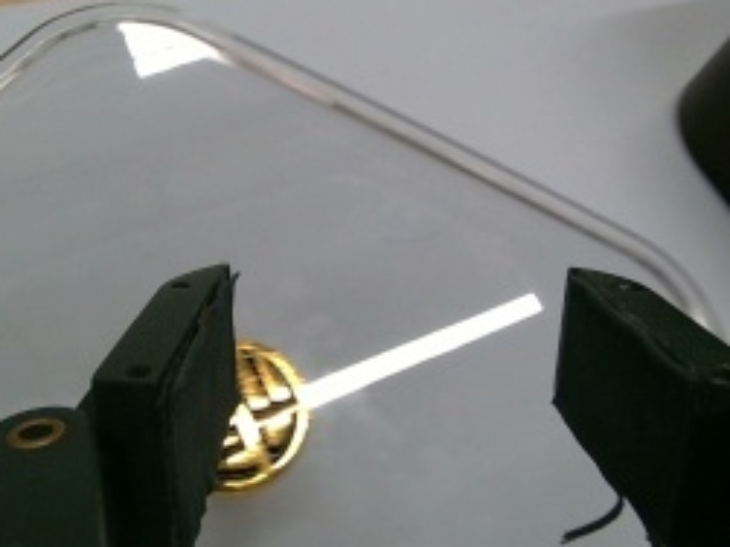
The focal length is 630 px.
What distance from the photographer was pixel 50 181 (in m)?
0.188

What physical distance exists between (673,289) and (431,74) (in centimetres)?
11.8

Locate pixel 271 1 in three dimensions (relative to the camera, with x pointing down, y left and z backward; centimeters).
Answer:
(-10.6, 3.7, -24.6)

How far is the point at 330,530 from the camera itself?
0.159m

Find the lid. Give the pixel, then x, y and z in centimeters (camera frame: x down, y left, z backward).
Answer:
[164,193], at (-2.5, 6.3, -19.5)

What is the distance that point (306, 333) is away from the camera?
183 millimetres

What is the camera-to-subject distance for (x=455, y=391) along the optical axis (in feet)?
0.605

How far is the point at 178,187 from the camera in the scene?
0.645 ft

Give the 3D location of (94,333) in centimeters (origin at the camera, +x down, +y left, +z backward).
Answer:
(1.6, 7.4, -16.9)

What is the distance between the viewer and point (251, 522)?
0.511 feet

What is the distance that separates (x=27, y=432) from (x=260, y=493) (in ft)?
0.335

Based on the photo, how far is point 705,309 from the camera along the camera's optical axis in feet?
0.718

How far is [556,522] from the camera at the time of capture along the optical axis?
0.173m

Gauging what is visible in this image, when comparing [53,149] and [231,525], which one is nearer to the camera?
[231,525]

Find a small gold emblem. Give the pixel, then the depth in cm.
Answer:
(263, 417), 15.8 cm

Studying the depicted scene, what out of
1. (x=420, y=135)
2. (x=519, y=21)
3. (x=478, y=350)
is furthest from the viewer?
(x=519, y=21)

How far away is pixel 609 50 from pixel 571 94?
3.8 centimetres

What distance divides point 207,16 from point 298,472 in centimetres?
17.0

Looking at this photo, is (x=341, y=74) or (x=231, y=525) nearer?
(x=231, y=525)
